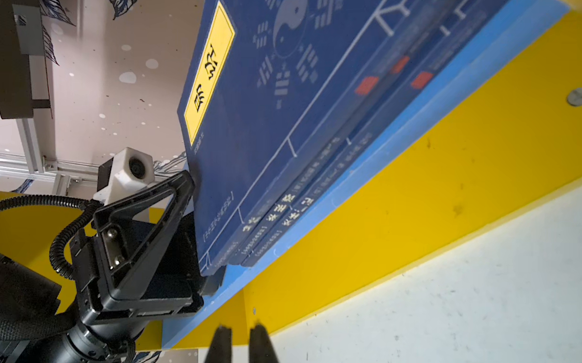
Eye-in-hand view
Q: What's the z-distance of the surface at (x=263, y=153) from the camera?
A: Around 14.0 cm
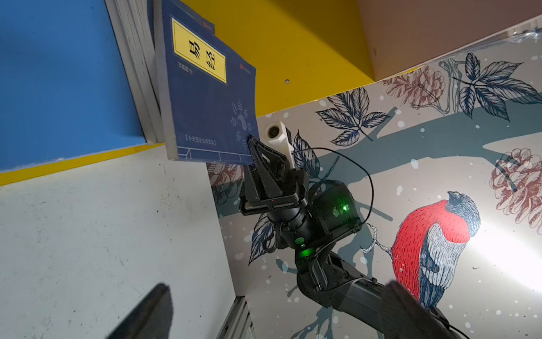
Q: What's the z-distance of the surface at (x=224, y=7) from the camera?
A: Around 38.9 cm
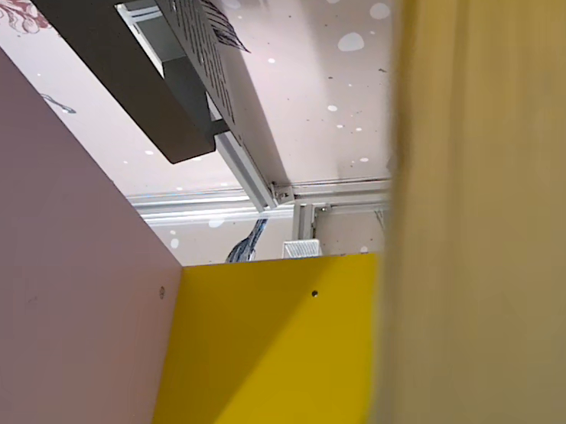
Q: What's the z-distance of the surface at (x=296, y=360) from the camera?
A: Around 49.8 cm
